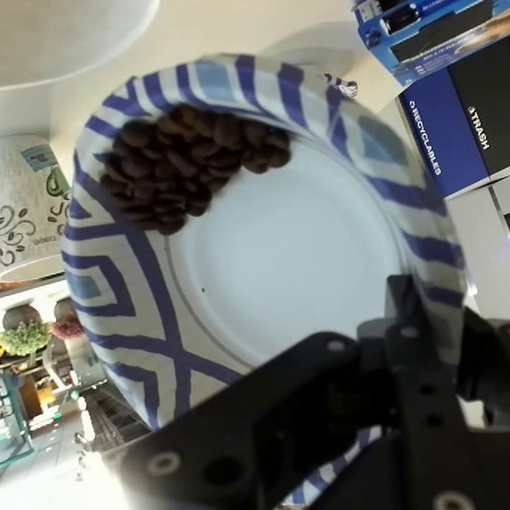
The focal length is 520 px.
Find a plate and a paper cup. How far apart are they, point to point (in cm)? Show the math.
Plate: pixel (200, 299), depth ≈ 22.2 cm
Paper cup: pixel (24, 183), depth ≈ 44.2 cm
Difference in the image plane ≈ 21.6 cm
Depth difference = 44.2 - 22.2 = 22.0 cm
Straight-line distance = √(difference in the image plane² + depth difference²) = √(21.6² + 22.0²) = 30.8 cm
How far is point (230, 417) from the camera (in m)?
0.10
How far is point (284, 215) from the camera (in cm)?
19.8
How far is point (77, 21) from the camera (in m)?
0.17
